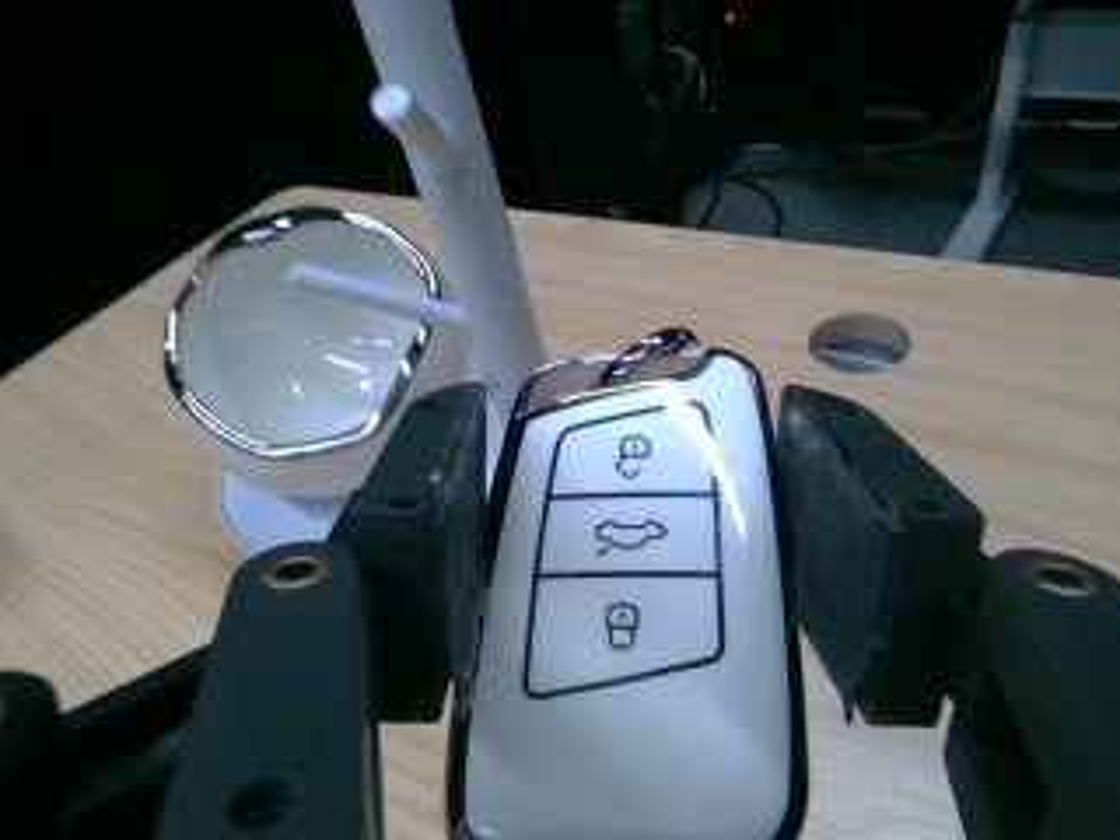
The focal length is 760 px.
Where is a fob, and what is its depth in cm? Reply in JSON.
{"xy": [628, 736], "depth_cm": 8.1}
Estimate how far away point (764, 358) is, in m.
0.396
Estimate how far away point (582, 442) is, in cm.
10.7
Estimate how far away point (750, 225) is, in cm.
176.2
